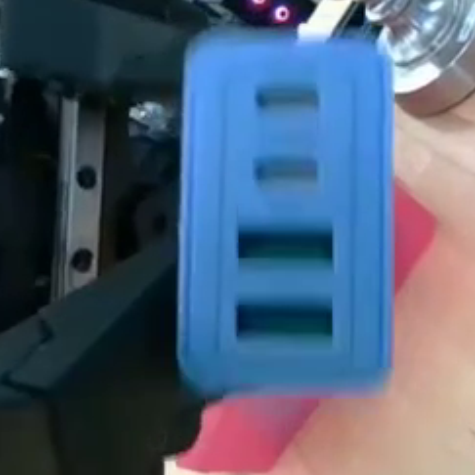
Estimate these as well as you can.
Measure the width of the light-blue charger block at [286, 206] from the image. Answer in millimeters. Approximately 26 mm.
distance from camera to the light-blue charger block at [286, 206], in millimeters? It's 78 mm away.
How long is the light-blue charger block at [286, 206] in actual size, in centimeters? It's about 4.5 cm long.
